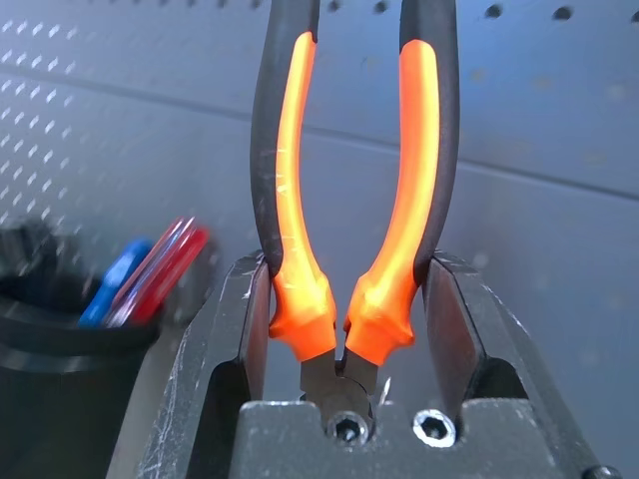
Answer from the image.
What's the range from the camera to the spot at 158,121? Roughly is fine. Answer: about 0.26 meters
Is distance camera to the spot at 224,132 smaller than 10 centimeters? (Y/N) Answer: N
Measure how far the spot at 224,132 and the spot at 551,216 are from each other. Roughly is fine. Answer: about 0.17 meters
